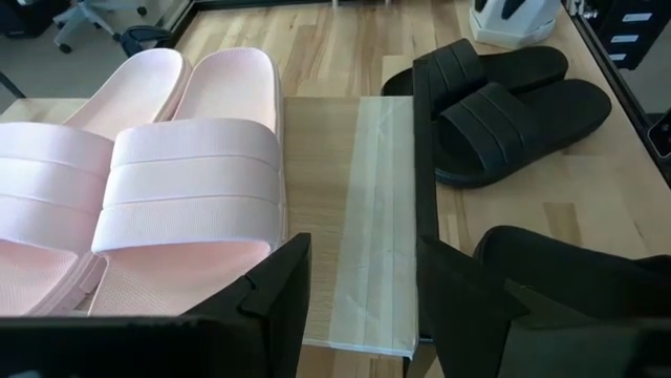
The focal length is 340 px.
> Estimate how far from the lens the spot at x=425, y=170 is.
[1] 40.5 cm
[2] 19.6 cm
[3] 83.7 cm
[2] 19.6 cm
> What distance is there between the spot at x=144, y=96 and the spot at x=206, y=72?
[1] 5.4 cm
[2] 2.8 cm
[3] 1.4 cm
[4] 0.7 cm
[1] 5.4 cm
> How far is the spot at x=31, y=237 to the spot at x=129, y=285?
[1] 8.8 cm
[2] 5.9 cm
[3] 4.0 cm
[2] 5.9 cm
